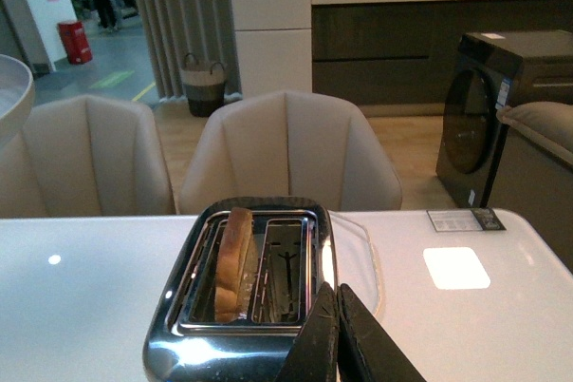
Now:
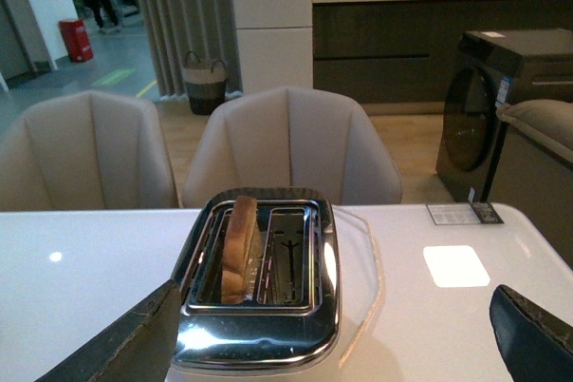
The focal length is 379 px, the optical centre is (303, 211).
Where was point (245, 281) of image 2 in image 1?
[239, 298]
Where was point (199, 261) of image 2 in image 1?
[192, 276]
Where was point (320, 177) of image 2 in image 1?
[319, 182]
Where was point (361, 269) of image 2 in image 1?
[361, 278]
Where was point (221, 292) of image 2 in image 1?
[214, 309]
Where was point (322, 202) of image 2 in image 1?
[319, 213]
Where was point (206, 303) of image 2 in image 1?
[199, 322]
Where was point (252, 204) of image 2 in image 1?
[247, 217]
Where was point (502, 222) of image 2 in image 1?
[504, 229]
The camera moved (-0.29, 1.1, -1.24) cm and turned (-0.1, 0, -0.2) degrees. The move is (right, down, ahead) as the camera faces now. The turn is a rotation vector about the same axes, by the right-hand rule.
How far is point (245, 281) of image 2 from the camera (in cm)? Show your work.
In image 1: (239, 298)
Lens distortion: small
Without the rotation = (239, 298) rotated by (0.1, 0, 0.2) degrees = (239, 297)
Shift in y = 297 − 281 = 16 px
Pixels from centre = 297 − 211 = 86 px
Depth = (focal length × move down − pixels from centre × move ahead) ÷ shift = (379 × 1.1 − 86 × (-1.24)) ÷ 16 = (416.9 − (-106.64)) ÷ 16 = 523.54 ÷ 16 = 32.7 cm
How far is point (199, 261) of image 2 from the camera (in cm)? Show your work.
In image 1: (192, 276)
Lens distortion: small
Without the rotation = (192, 276) rotated by (0.1, 0, 0.2) degrees = (192, 275)
Shift in y = 275 − 261 = 14 px
Pixels from centre = 275 − 211 = 64 px
Depth = (focal length × move down − pixels from centre × move ahead) ÷ shift = (379 × 1.1 − 64 × (-1.24)) ÷ 14 = (416.9 − (-79.36)) ÷ 14 = 496.26 ÷ 14 = 35.4 cm
